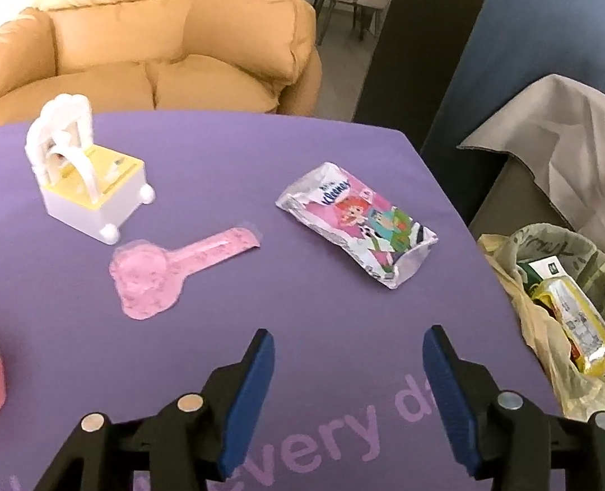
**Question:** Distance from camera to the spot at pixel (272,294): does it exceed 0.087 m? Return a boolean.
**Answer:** true

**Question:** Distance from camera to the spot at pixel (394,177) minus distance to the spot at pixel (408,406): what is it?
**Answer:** ~0.145 m

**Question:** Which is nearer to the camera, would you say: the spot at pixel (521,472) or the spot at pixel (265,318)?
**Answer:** the spot at pixel (521,472)

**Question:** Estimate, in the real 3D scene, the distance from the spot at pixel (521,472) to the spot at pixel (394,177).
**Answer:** ~0.290 m

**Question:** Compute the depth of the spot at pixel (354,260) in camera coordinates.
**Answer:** ~0.213 m

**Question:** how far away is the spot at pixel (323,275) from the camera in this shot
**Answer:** ~0.216 m

